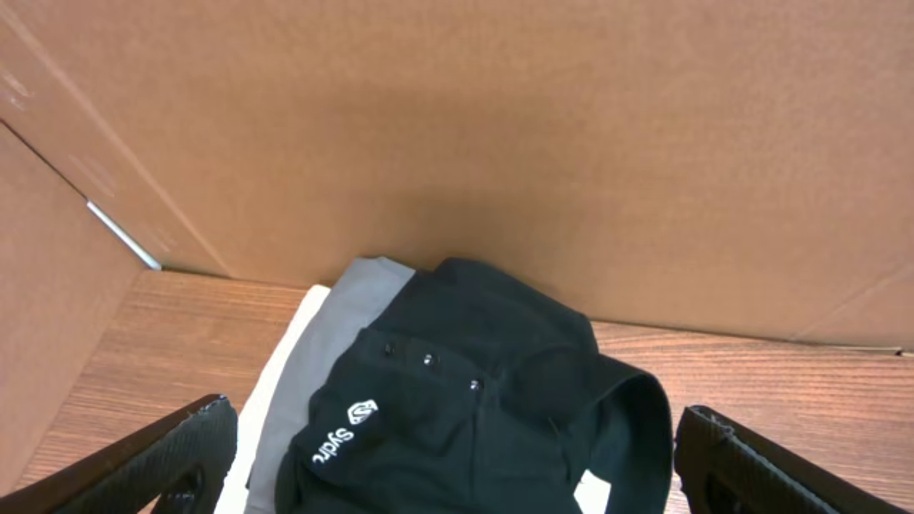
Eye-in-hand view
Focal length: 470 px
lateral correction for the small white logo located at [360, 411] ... 2.7 inches to the left.
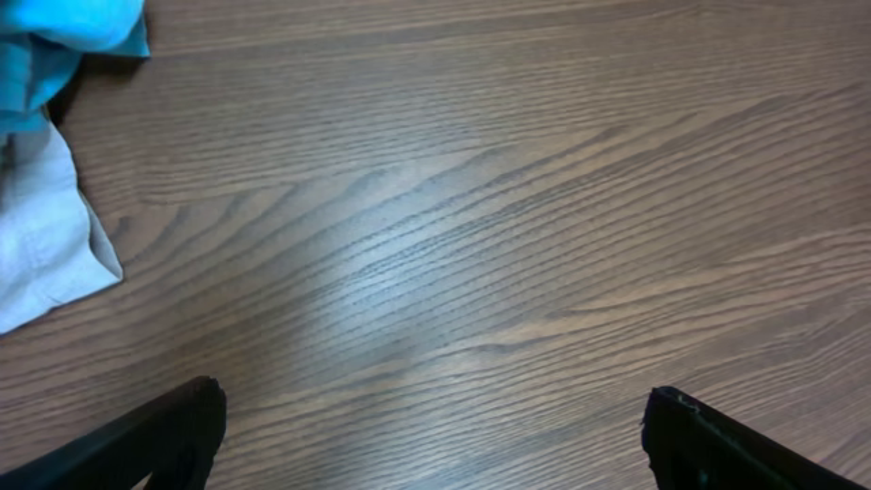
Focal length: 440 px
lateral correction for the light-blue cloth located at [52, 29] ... 6.6 inches to the left.
